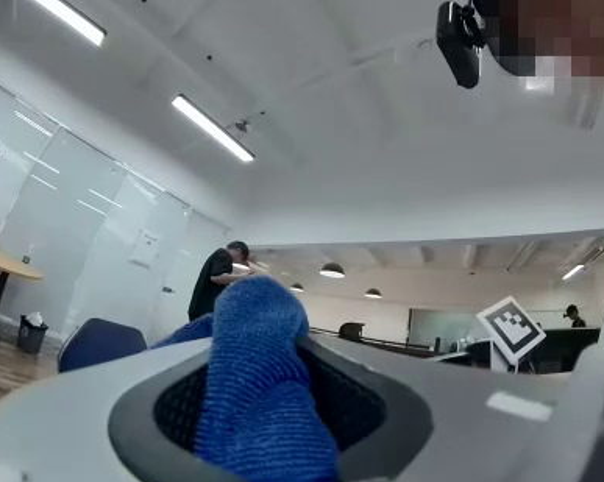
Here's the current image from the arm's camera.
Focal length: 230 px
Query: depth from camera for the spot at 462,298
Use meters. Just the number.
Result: 6.7
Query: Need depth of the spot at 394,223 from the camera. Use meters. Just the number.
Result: 2.9
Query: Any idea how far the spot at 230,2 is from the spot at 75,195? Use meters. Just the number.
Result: 2.9
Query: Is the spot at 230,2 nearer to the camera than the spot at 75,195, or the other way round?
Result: spot at 230,2
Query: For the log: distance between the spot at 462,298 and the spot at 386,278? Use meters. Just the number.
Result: 2.5
